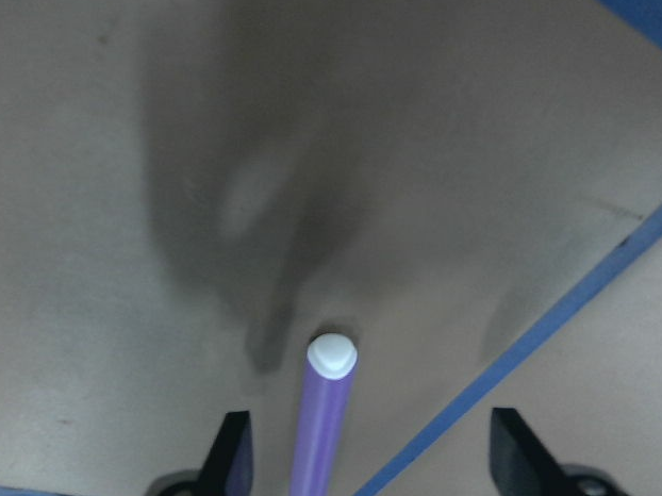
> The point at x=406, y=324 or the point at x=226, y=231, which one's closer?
The point at x=226, y=231
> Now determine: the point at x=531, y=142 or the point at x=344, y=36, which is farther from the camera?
The point at x=531, y=142
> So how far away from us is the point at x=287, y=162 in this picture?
116 mm
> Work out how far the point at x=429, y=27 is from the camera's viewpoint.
101 mm
